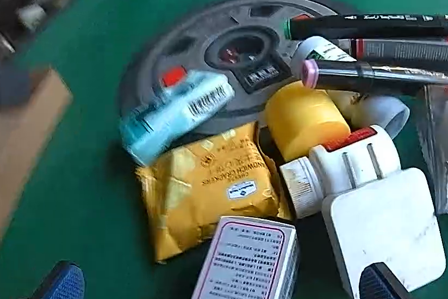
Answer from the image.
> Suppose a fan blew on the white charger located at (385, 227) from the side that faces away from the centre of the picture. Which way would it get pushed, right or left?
Left
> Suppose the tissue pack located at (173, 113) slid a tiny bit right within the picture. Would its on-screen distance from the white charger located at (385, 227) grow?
No
